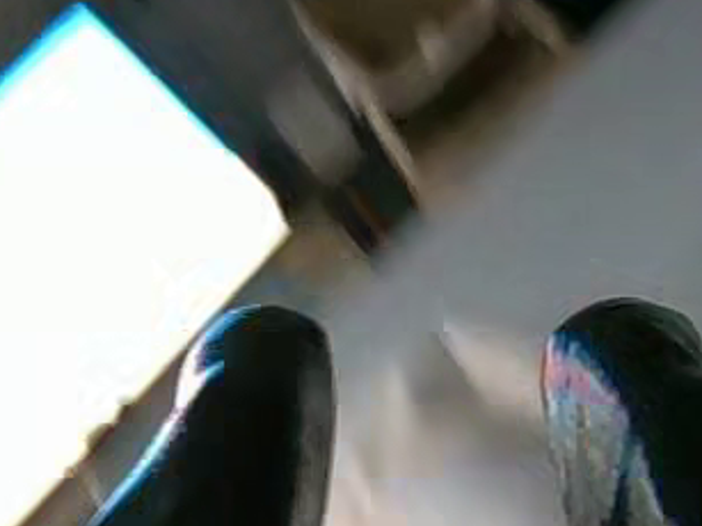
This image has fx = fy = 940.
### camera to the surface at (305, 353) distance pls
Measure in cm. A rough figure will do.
10 cm

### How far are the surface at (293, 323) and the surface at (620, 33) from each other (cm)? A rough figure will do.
68 cm

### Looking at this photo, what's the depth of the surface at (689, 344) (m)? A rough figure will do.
0.09 m

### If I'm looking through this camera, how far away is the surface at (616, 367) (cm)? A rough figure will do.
9 cm

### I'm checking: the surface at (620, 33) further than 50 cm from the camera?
Yep

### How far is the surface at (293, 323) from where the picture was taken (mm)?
100 mm

